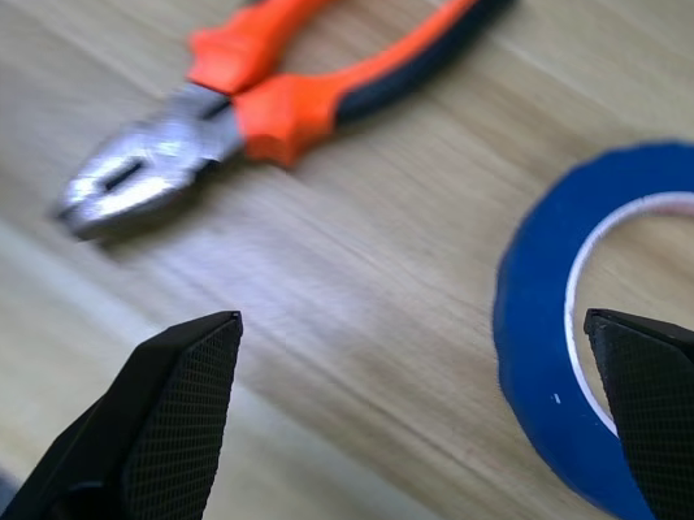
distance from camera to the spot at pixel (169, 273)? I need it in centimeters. 15.6
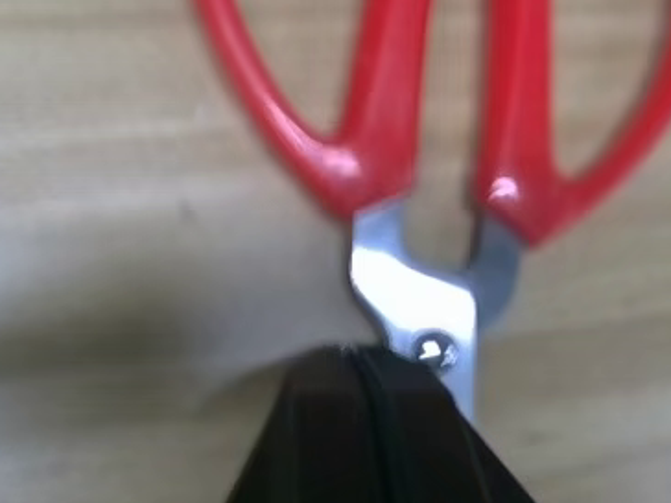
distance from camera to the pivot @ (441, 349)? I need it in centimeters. 10.5
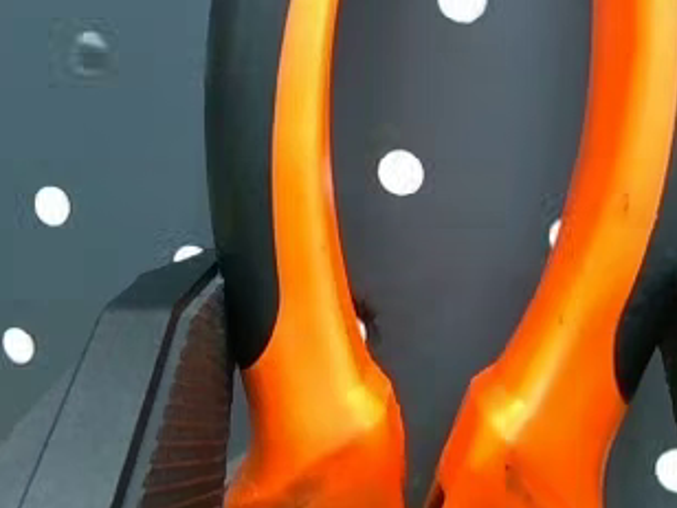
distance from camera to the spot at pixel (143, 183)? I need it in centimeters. 12.3
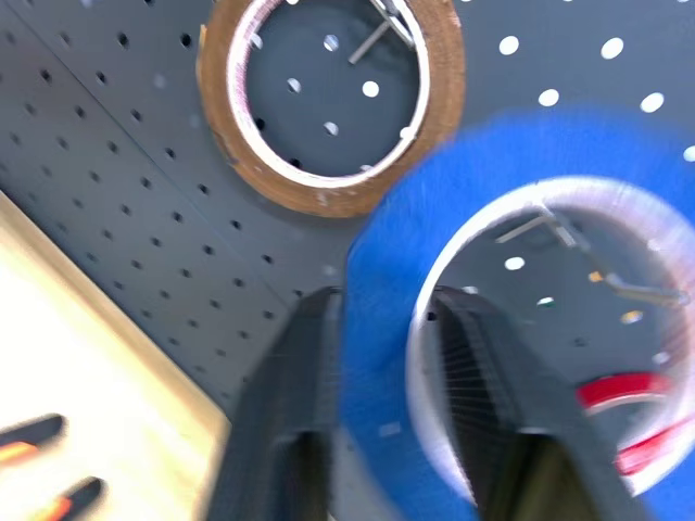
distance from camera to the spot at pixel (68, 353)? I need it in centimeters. 25.5
